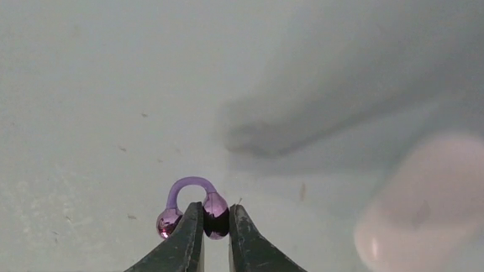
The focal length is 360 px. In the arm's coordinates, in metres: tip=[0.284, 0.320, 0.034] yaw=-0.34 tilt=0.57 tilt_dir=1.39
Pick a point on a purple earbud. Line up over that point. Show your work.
Purple earbud: pixel (215, 206)
Spot straight below the gripper: (223, 191)
Gap right in the picture ≈ 0.000 m
Gap up in the picture ≈ 0.006 m (measured parallel to the ground, though from here the point appears below the landing spot)
Picture right, in the arm's axes = (cos(yaw), sin(yaw)) = (cos(-0.34), sin(-0.34)) = (0.943, -0.333)
Picture up, in the arm's axes = (-sin(yaw), cos(yaw)) = (0.333, 0.943)
Move = gap right × picture right + gap up × picture up = 0.000 × (0.943, -0.333) + 0.006 × (0.333, 0.943) = (0.002, 0.006) m
New position = tip + move = (0.284, 0.320) + (0.002, 0.006) = (0.286, 0.326) m
Distance to move = √(0.002² + 0.006²) = 0.006 m
Already lined up (within 0.02 m)? 0.006 < 0.02, so yes
